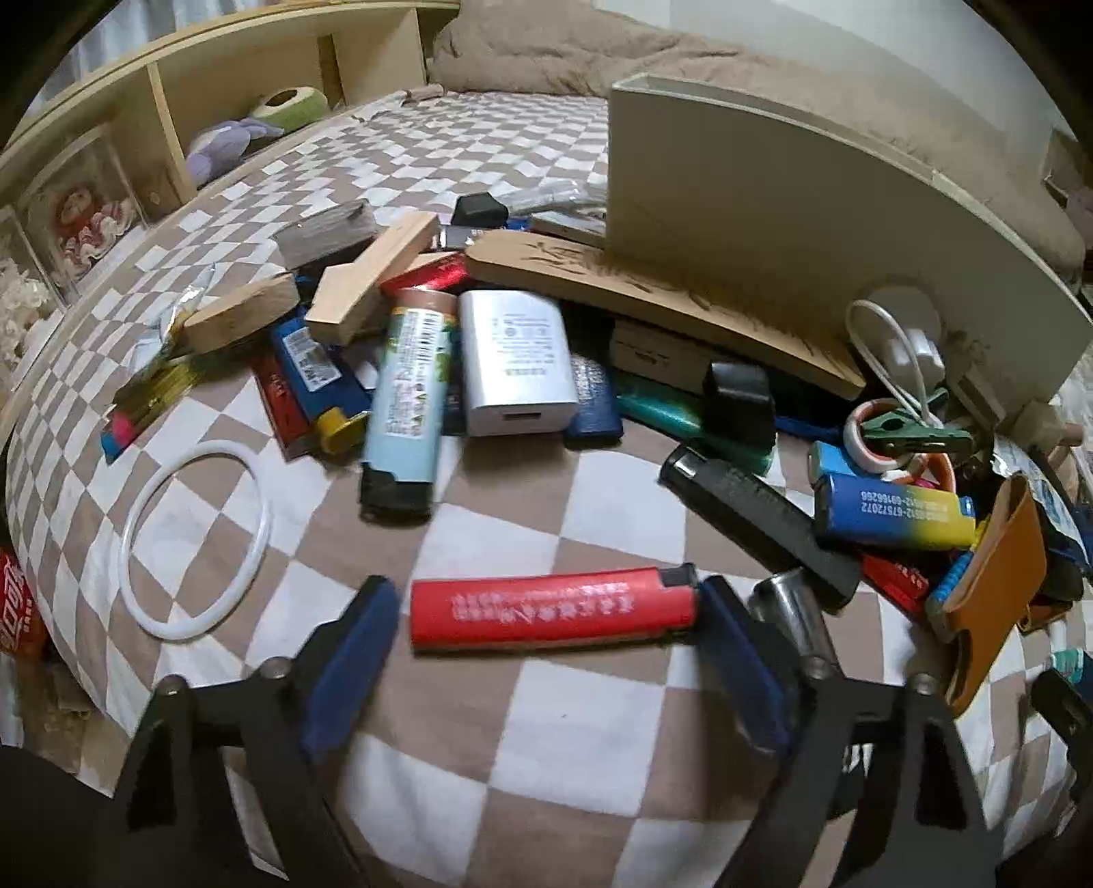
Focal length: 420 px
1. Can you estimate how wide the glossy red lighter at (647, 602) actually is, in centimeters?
1.8 cm
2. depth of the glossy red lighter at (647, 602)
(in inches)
4.0 in
